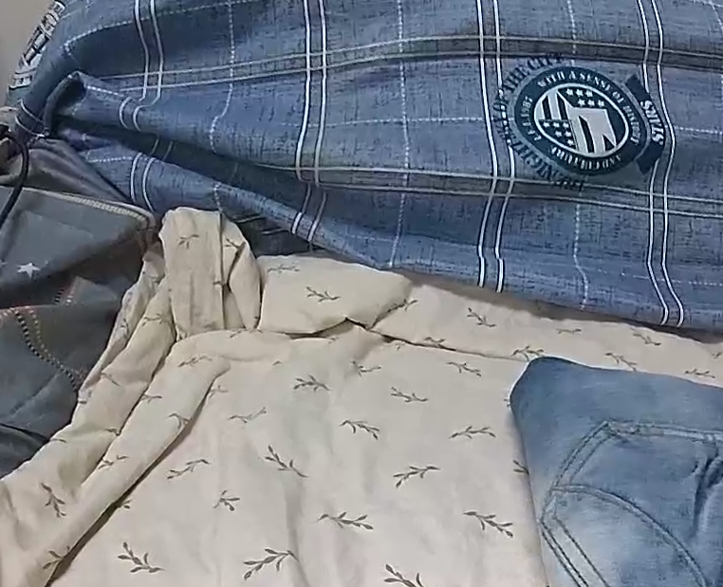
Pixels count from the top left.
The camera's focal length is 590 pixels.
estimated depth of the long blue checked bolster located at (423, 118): 50.9 cm
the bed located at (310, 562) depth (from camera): 24.3 cm
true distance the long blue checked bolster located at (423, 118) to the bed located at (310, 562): 39.5 cm
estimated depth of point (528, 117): 50.2 cm
